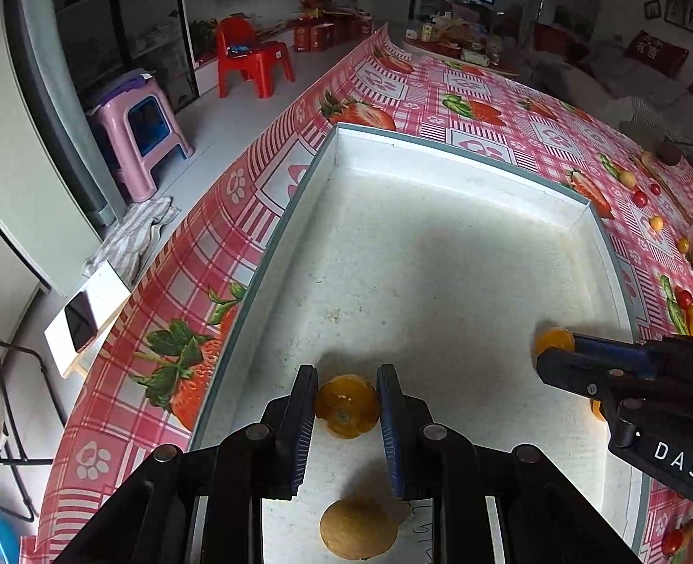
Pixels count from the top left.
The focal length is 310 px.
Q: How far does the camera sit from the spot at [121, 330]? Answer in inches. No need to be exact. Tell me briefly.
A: 4in from the camera.
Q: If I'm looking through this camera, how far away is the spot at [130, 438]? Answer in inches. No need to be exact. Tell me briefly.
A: About 4in.
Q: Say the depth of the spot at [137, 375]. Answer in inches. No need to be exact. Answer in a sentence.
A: The spot at [137, 375] sits about 4in away.
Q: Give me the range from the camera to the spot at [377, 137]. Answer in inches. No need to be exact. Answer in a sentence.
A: I'd estimate 8in.
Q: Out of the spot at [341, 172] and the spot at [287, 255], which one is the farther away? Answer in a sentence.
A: The spot at [341, 172] is the more distant one.
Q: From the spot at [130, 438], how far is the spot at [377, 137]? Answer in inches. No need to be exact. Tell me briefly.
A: About 9in, straight-line.
